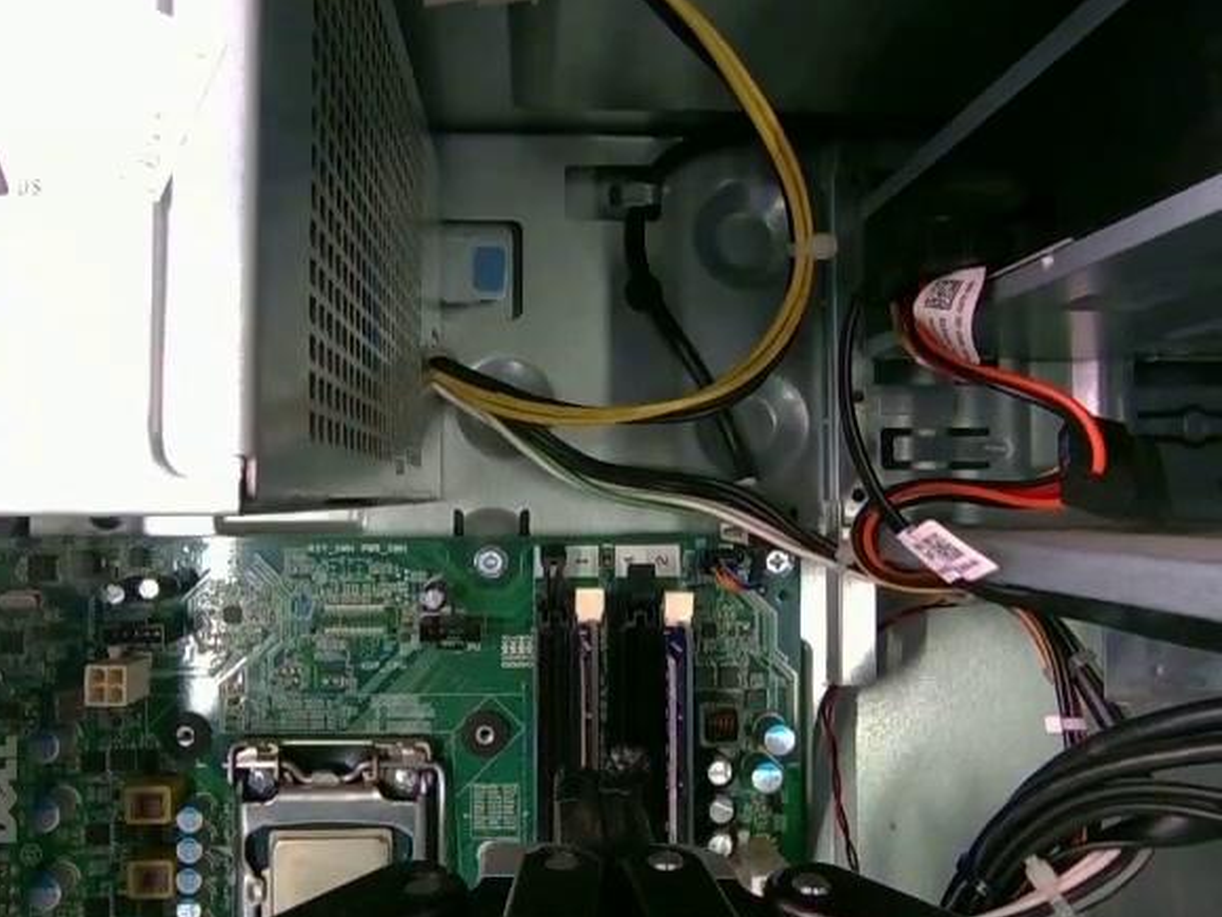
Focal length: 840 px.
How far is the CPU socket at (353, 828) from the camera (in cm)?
20.4
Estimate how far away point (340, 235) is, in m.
0.106
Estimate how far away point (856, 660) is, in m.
0.219
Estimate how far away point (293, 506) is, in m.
0.086
